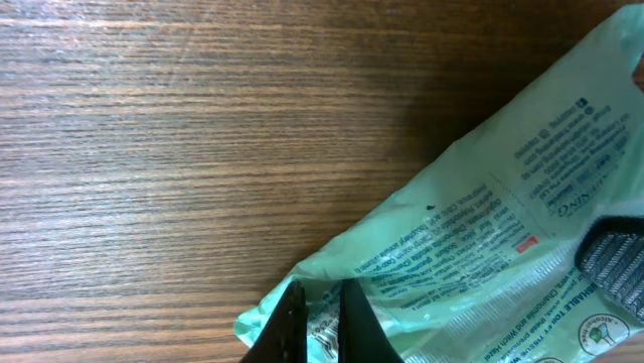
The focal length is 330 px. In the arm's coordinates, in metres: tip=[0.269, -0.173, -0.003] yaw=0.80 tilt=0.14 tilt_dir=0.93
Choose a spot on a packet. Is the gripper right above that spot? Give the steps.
Packet: at (457, 255)
Spot straight below the gripper: (319, 298)
Offset right in the image ≈ 0.033 m
Offset up in the image ≈ 0.021 m
Image right, in the arm's axes = (cos(yaw), sin(yaw)) = (cos(0.80), sin(0.80)) = (0.697, 0.717)
Image up, in the arm's axes = (-sin(yaw), cos(yaw)) = (-0.717, 0.697)
Move = offset right · image right + offset up · image up = 0.033 · (0.697, 0.717) + 0.021 · (-0.717, 0.697) = (0.008, 0.038) m
Target = tip + move = (0.269, -0.173) + (0.008, 0.038) = (0.277, -0.135) m
Distance to move = √(0.008² + 0.038²) = 0.039 m
Lined up (within 0.02 m)? 0.039 ≥ 0.02, so no
